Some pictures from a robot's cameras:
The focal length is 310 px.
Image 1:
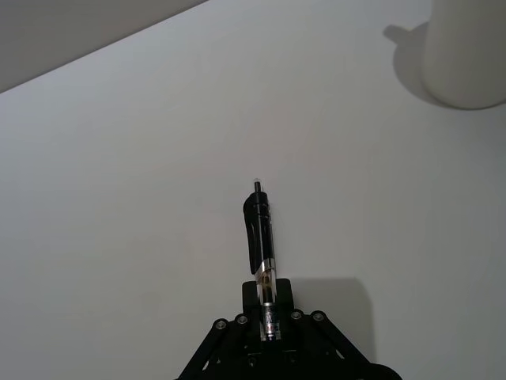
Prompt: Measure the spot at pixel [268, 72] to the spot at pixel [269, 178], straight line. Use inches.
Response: Around 3.7 inches

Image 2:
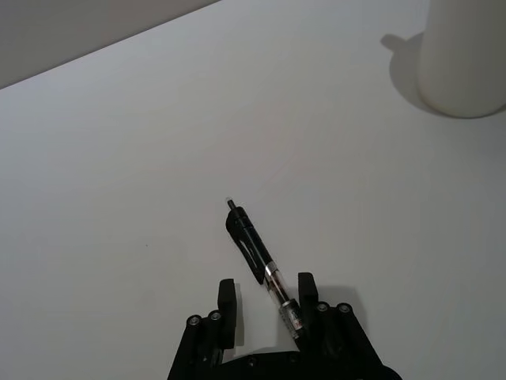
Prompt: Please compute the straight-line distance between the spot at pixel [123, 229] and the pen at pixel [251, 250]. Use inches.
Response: Around 3.6 inches

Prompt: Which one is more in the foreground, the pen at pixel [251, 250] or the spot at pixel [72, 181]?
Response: The pen at pixel [251, 250]

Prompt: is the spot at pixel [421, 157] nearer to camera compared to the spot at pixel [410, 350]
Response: No

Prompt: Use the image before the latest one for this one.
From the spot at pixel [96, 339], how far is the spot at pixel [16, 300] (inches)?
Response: Around 2.6 inches

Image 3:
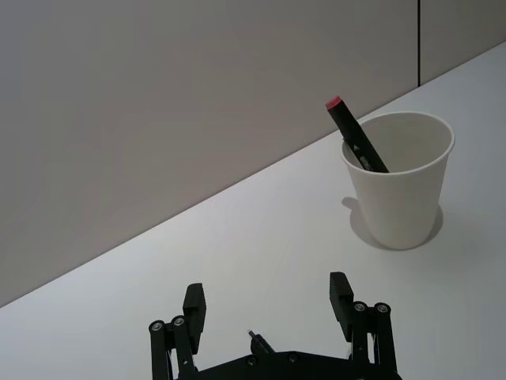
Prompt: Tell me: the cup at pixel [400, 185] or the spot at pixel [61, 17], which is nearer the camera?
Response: The cup at pixel [400, 185]

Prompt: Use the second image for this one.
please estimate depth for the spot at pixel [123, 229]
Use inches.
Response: Around 8.2 inches

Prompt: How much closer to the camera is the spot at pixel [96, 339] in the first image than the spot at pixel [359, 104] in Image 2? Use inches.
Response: 1.6 inches

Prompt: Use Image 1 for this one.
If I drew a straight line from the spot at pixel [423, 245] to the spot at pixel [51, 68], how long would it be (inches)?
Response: Around 13.9 inches

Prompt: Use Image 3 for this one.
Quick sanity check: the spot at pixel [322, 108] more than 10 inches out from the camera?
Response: Yes

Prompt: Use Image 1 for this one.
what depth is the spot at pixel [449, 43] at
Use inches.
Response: Around 6.8 inches

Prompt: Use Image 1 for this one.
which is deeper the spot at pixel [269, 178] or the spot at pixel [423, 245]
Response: The spot at pixel [269, 178]

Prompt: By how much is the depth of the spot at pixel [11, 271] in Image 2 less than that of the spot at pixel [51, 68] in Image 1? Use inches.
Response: 3.8 inches

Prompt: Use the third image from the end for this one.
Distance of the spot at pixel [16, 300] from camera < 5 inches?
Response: No

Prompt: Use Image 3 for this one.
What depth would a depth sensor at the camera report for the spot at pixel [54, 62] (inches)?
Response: Around 12.3 inches

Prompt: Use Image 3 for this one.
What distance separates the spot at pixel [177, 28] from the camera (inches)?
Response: Around 13.4 inches

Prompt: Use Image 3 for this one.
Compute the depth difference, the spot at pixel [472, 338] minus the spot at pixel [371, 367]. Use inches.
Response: Around 4.4 inches

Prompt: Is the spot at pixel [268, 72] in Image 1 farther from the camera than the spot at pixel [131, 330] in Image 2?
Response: Yes

